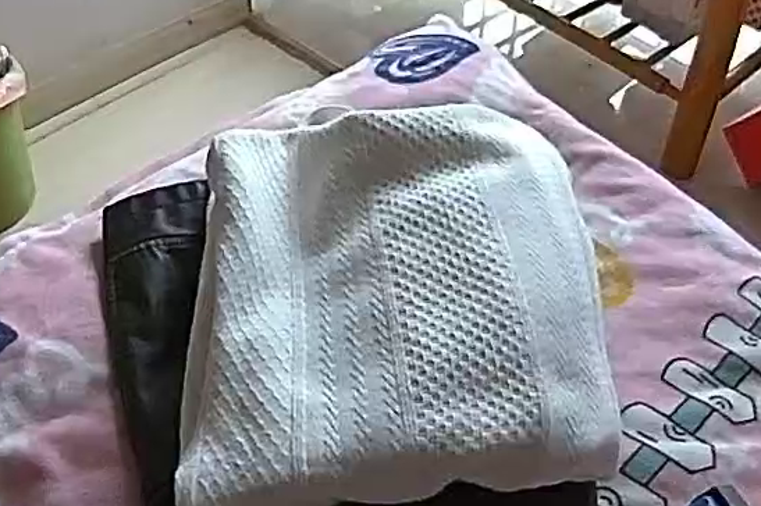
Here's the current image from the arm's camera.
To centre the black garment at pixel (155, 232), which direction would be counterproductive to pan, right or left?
right

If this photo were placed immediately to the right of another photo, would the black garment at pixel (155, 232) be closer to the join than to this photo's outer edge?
yes

